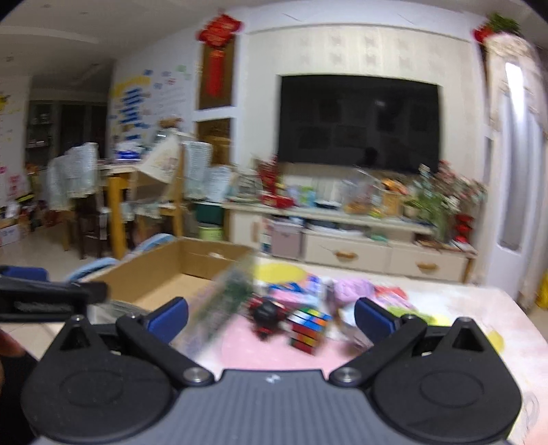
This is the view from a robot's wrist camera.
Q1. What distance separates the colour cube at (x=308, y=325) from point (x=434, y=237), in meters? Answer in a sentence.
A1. Going straight from the colour cube at (x=308, y=325) to point (x=434, y=237) covers 1.32m.

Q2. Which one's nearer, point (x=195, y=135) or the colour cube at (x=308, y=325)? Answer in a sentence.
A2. Of the two, point (x=195, y=135) and the colour cube at (x=308, y=325), the one nearest the camera is the colour cube at (x=308, y=325).

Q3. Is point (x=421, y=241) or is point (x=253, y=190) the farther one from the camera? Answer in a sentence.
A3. When point (x=421, y=241) and point (x=253, y=190) are compared by camera distance, the farther is point (x=253, y=190).

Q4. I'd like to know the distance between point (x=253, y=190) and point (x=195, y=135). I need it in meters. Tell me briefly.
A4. Point (x=253, y=190) and point (x=195, y=135) are 0.72m apart.

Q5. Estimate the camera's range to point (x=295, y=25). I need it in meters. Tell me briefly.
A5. The estimated depth of point (x=295, y=25) from the camera is 1.39m.

